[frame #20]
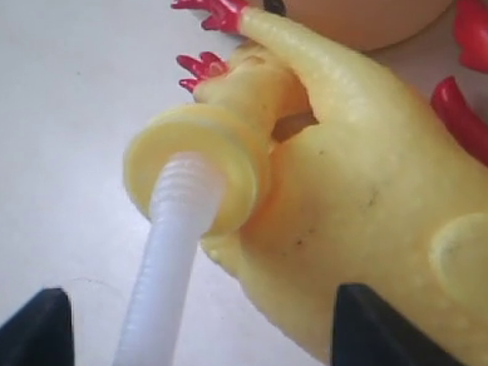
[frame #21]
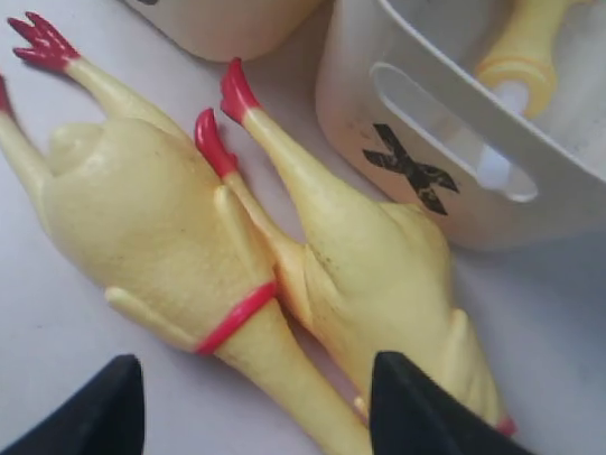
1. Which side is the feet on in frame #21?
Left.
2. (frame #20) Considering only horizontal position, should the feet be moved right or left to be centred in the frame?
Left.
